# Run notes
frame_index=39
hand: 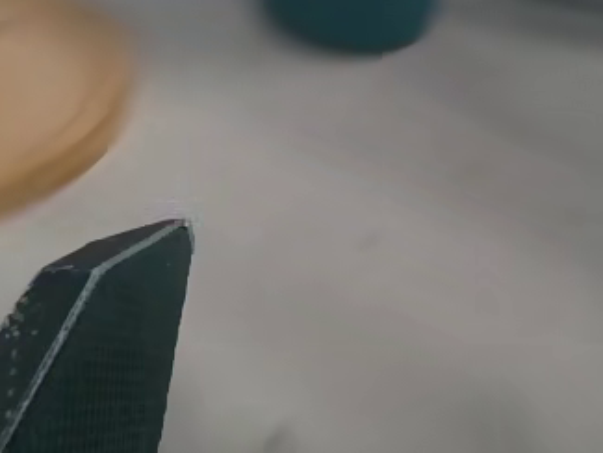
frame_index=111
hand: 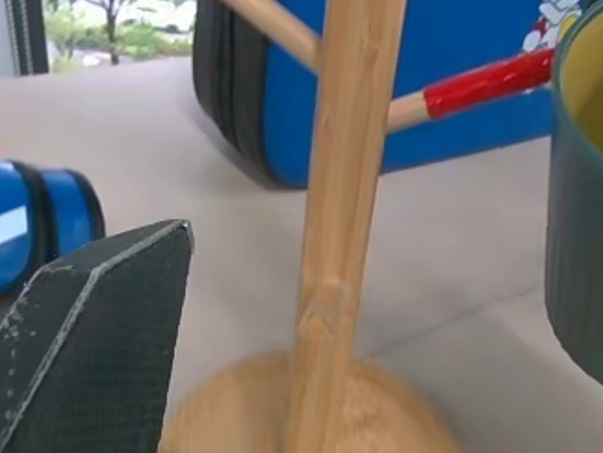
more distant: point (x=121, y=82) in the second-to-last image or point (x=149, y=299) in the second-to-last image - point (x=121, y=82) in the second-to-last image
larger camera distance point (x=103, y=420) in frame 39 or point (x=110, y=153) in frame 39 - point (x=110, y=153) in frame 39
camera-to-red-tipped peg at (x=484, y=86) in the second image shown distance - 20.4 cm
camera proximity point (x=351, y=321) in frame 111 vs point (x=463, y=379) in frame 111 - point (x=351, y=321) in frame 111
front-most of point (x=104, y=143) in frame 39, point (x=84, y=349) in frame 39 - point (x=84, y=349) in frame 39
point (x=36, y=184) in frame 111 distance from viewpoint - 35.9 cm
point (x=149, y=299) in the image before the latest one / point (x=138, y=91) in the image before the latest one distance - 18.7 cm
